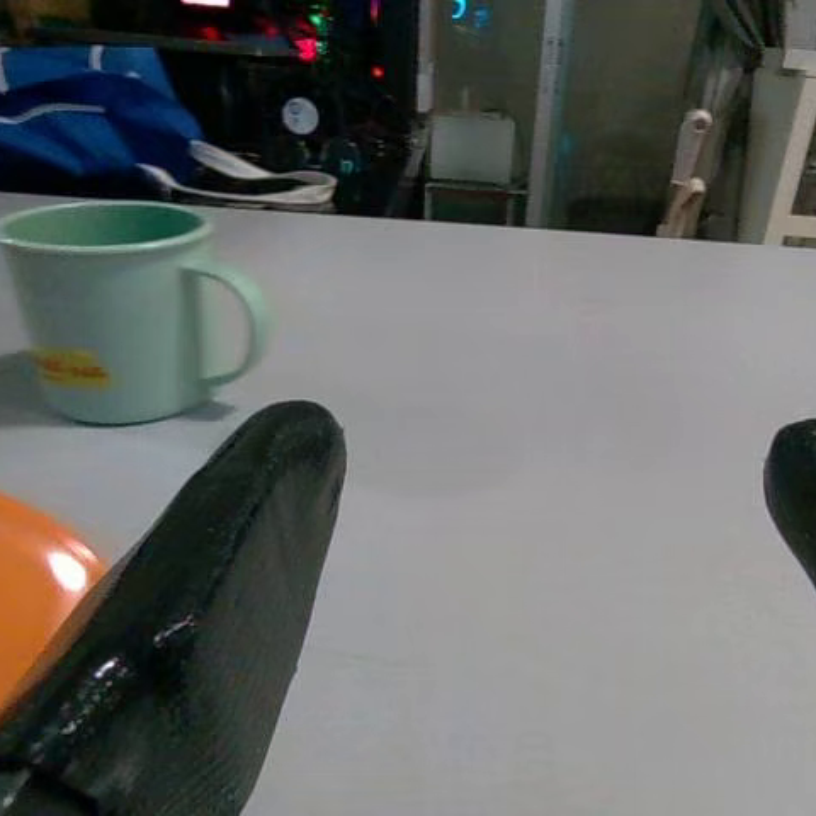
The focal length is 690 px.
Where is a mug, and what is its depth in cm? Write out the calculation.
Pixel: (107, 272)
Edge pixels: (29, 334), (233, 269)
Size in the image = √((233 - 29)² + (334 - 269)²) = 214 px
Real size ≈ 8.5 cm
Distance from the camera = focal length × real size / size in the image = 690 × 8.5 / 214 = 27.4 cm
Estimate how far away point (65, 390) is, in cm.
27.9
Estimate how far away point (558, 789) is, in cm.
16.3
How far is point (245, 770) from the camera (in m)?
0.07
